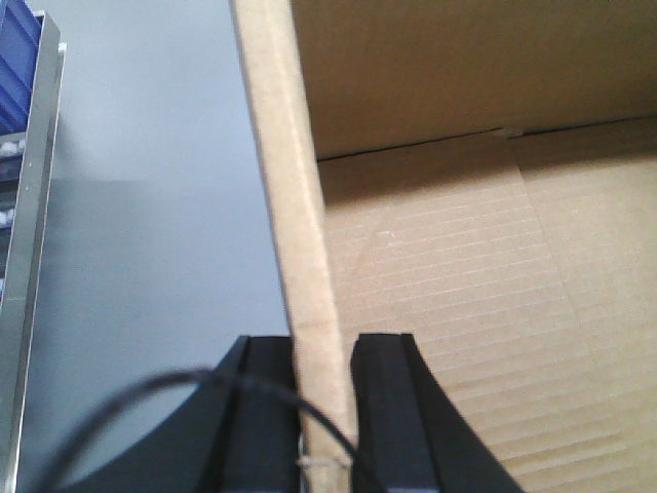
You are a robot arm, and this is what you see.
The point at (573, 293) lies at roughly 296 mm from the camera.
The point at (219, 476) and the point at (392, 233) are 252 mm apart.
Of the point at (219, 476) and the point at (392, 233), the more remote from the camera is the point at (392, 233).
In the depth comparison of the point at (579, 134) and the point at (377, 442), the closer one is the point at (377, 442).
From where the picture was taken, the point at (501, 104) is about 293 mm away.
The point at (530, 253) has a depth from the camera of 302 mm.
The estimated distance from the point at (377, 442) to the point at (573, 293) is 261 mm.
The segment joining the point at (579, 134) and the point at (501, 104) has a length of 83 mm.
